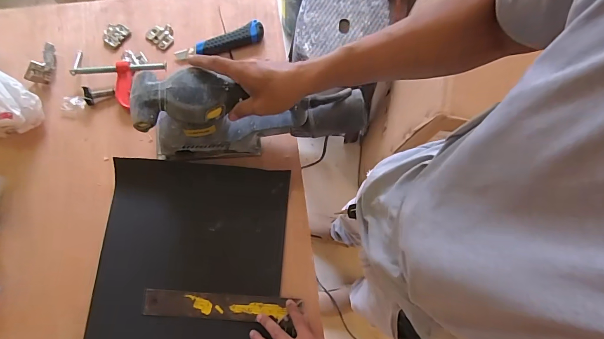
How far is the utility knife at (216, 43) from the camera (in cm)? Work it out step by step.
Edge pixels: (177, 59), (263, 25)
True size parallel to the image plane ≈ 17.5 cm
Size in the image = sqrt((263 - 177)^2 + (59 - 25)^2) = 92 px
Focal length ≈ 320 px
Distance from the camera = focal length * true size / size in the image = 320 * 17.5 / 92 = 60.9 cm
